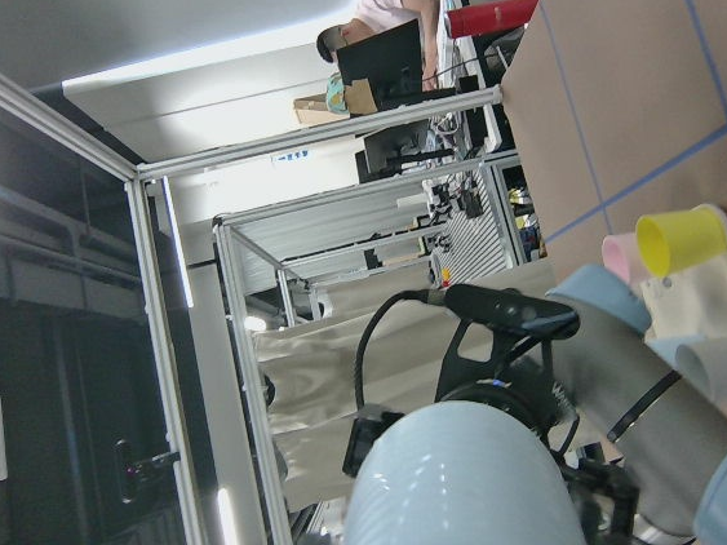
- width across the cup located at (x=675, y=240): 2.6 inches.
